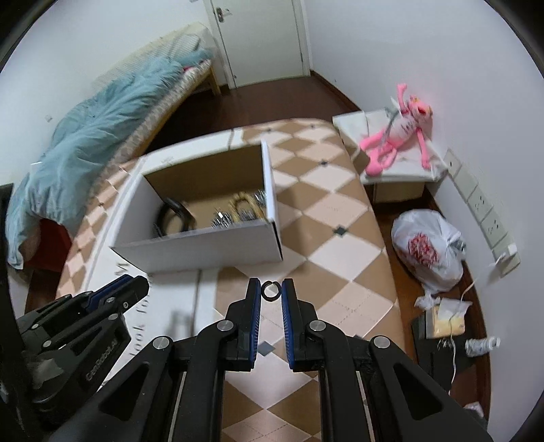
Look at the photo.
The depth at point (x=233, y=363) is 7 centimetres.
Point (x=168, y=346) is at a depth of 6 centimetres.
The direct distance between point (x=156, y=283) and point (x=198, y=218) works out to 10 centimetres.
The range from the camera to point (x=251, y=330) is 8 centimetres.
